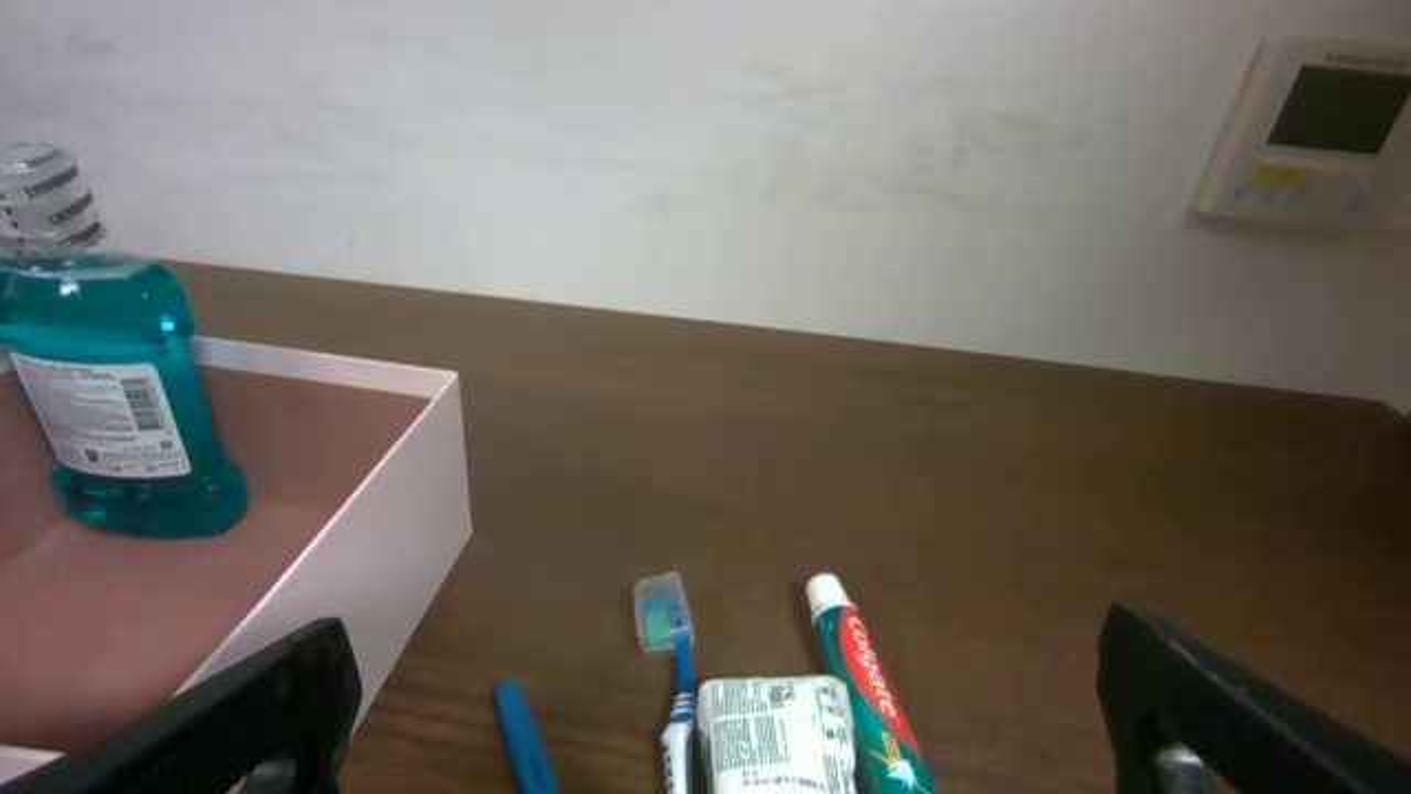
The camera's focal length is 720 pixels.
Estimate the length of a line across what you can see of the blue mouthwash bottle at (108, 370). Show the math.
Physical size ~ 17.3 cm
Edge pixels: (39, 147), (161, 536)
Size in the image = sqrt((161 - 39)**2 + (536 - 147)**2) = 408 px
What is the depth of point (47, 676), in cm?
27.2
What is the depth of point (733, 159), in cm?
55.8
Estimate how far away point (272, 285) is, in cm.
61.3
